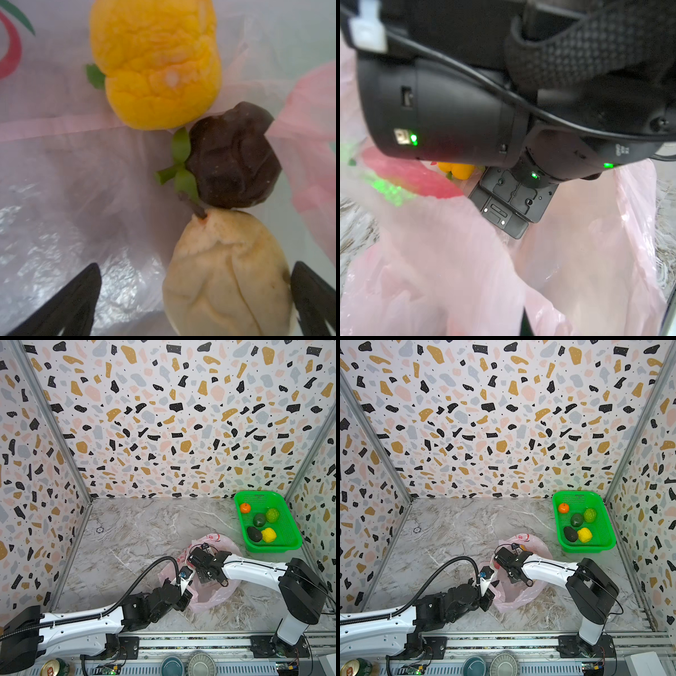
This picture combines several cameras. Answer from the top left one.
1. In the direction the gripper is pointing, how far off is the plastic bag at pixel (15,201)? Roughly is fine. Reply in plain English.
3 centimeters more.
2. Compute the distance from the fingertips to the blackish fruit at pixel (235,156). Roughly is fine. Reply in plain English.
roughly 6 centimeters
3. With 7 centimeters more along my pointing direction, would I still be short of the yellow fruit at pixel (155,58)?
No
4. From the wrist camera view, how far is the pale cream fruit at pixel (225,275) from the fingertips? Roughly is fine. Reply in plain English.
2 centimeters, roughly.
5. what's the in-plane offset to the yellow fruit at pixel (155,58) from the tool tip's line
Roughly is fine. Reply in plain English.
Roughly 2 centimeters left and 9 centimeters up.
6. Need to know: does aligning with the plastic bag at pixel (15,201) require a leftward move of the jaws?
Yes
